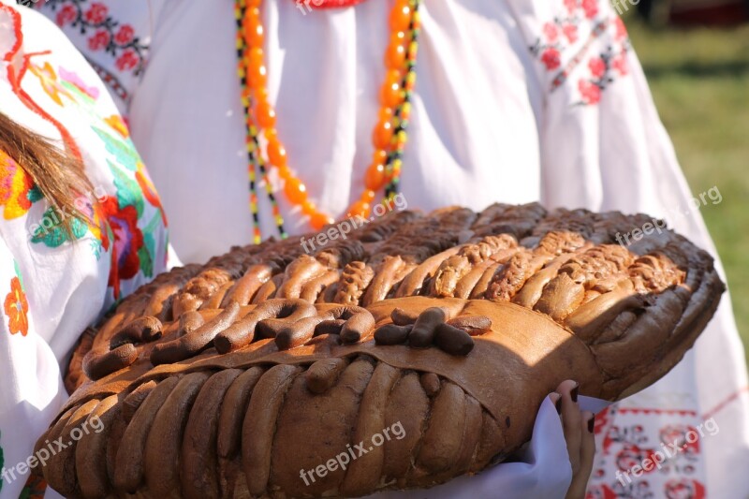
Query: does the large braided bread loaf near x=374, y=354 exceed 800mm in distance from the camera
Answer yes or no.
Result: Yes.
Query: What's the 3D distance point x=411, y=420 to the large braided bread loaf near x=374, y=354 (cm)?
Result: 5.6cm.
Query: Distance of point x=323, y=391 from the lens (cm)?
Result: 106.7cm.
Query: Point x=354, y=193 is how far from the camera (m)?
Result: 1.574m.
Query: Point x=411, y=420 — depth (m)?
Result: 1.056m.
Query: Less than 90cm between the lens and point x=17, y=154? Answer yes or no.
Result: No.
